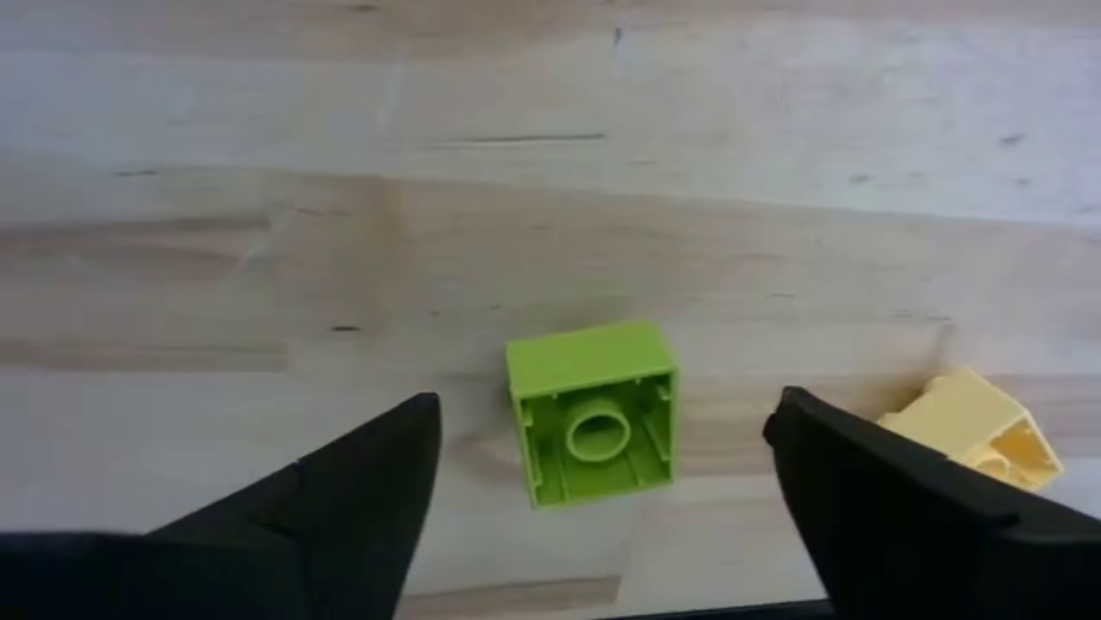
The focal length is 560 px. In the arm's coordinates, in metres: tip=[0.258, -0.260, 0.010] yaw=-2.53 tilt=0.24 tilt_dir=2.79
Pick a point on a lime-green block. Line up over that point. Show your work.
Lime-green block: at (594, 414)
Going straight down, the gripper lands at: (606, 411)
Gap right in the picture ~ -0.003 m
Gap up in the picture ~ 0.001 m
Picture right, in the arm's axes = (cos(yaw), sin(yaw)) = (cos(-2.53), sin(-2.53)) = (-0.819, -0.574)
Picture up, in the arm's axes = (-sin(yaw), cos(yaw)) = (0.574, -0.819)
Move = gap right * picture right + gap up * picture up = -0.003 * (-0.819, -0.574) + 0.001 * (0.574, -0.819) = (0.003, 0.001) m
New position = tip + move = (0.258, -0.260) + (0.003, 0.001) = (0.261, -0.259) m
Length of the move = sqrt(0.003**2 + 0.001**2) = 0.003 m
Lined up before moving (within 0.02 m)? 0.003 < 0.02, so yes
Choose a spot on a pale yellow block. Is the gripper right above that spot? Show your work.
Pale yellow block: at (972, 434)
Going straight down, the gripper lands at: (606, 411)
Gap right in the picture ~ 0.091 m
Gap up in the picture ~ -0.021 m
Picture right, in the arm's axes = (cos(yaw), sin(yaw)) = (cos(-2.53), sin(-2.53)) = (-0.819, -0.574)
Picture up, in the arm's axes = (-sin(yaw), cos(yaw)) = (0.574, -0.819)
Move = gap right * picture right + gap up * picture up = 0.091 * (-0.819, -0.574) + (-0.021) * (0.574, -0.819) = (-0.087, -0.035) m
New position = tip + move = (0.258, -0.260) + (-0.087, -0.035) = (0.171, -0.295) m
Length of the move = sqrt((-0.087)**2 + (-0.035)**2) = 0.094 m
Lined up (within 0.02 m)? 0.094 >= 0.02, so no
